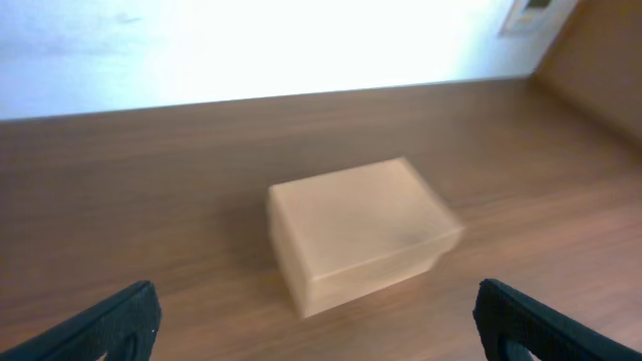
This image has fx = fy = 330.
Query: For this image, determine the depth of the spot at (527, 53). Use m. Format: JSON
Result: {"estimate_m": 0.928}
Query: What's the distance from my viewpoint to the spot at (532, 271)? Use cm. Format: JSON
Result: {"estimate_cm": 47.8}
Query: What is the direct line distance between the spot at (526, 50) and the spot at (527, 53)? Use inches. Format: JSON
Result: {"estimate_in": 0.5}
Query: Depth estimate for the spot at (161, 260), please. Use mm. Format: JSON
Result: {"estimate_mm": 423}
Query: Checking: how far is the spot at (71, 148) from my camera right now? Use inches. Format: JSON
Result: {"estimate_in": 21.7}
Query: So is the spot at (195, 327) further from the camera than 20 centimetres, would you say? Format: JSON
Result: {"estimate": true}
